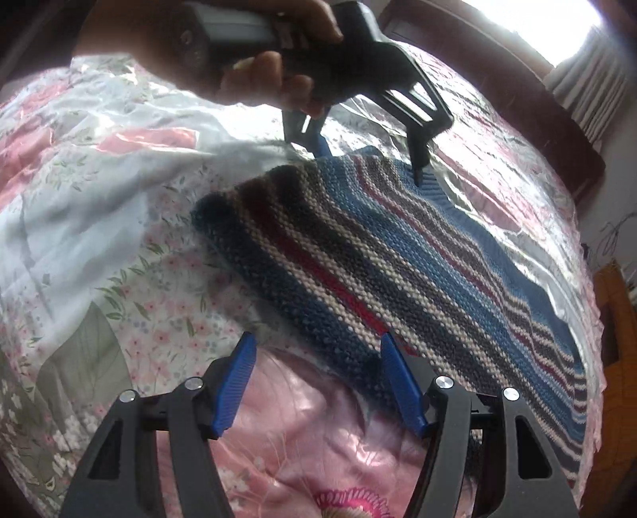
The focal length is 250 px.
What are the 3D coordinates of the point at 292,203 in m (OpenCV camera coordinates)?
(-0.016, -0.044, 0.154)

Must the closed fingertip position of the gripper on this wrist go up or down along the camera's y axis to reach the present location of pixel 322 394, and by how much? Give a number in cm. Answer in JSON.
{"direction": "down", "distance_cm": 2.2}

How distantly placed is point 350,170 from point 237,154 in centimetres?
9.5

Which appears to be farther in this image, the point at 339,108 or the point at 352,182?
the point at 339,108

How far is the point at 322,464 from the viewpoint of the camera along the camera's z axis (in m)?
0.087

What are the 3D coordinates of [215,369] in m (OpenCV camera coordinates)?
(-0.037, 0.035, 0.078)

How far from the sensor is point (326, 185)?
0.565ft

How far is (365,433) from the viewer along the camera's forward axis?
10.0 centimetres

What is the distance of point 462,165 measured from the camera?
0.353 metres

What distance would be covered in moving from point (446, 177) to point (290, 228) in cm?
28.6

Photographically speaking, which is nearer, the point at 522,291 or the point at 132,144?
the point at 132,144

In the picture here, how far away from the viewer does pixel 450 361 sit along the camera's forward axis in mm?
124

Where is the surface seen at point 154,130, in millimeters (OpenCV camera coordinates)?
(-141, -122, 150)

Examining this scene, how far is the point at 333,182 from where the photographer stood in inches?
7.00

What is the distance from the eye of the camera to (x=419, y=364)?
0.272 ft

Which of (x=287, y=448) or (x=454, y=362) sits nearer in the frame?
(x=287, y=448)

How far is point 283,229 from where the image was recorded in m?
0.144

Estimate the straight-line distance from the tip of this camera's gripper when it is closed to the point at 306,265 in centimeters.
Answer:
4.1

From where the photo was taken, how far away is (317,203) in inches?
6.35

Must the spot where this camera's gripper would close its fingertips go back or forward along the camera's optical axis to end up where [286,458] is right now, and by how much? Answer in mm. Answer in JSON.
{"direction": "back", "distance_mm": 43}

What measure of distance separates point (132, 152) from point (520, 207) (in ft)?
2.187

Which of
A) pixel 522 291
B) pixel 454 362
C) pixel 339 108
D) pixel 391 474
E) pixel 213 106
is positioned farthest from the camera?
pixel 339 108

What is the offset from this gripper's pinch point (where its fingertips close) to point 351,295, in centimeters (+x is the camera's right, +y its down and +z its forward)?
(1.7, -2.4, 0.4)

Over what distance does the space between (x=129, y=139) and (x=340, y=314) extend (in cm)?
21.0

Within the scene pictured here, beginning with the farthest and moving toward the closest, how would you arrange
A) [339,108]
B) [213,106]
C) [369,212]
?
[339,108] → [213,106] → [369,212]

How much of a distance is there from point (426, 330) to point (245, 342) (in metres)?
0.101

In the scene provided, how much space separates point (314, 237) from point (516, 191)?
0.627 m
